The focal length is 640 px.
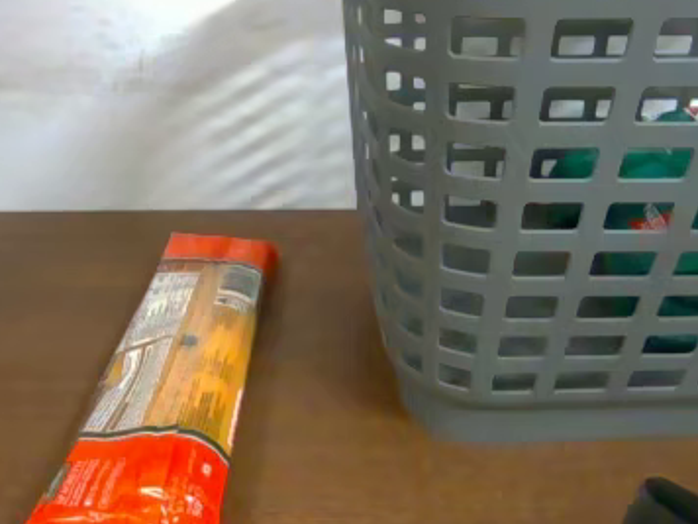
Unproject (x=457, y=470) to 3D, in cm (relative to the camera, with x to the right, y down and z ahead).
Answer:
(5.6, 10.8, 32.9)

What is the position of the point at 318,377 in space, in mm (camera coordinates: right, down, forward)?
(-19, 72, 394)

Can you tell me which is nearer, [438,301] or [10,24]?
[438,301]

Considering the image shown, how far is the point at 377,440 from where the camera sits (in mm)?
346

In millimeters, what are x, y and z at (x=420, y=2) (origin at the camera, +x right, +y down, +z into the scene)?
(24, -88, 223)

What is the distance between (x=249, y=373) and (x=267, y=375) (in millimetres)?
11

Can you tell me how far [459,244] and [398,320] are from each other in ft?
0.231

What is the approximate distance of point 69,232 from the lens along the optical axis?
0.570 meters

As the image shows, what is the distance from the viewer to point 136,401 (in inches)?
12.42

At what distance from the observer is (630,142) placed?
235 millimetres

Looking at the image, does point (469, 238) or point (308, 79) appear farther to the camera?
point (308, 79)

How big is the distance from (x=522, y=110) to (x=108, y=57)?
0.442m

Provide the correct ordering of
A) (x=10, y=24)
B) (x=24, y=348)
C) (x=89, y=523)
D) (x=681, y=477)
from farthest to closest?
(x=10, y=24) > (x=24, y=348) > (x=681, y=477) > (x=89, y=523)

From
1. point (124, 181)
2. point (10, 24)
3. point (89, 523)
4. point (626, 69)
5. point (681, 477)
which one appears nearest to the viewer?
point (626, 69)

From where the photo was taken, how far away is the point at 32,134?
1.905 feet

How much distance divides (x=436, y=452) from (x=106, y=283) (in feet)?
0.957

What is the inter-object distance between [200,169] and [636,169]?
17.29 inches

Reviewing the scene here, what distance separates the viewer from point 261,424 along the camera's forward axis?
0.354m

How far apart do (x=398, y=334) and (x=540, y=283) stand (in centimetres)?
8.3

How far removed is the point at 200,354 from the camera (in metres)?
0.350

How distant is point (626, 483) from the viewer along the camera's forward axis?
32.5 centimetres

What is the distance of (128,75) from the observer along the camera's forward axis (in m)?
0.561

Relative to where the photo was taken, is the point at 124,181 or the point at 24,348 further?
the point at 124,181
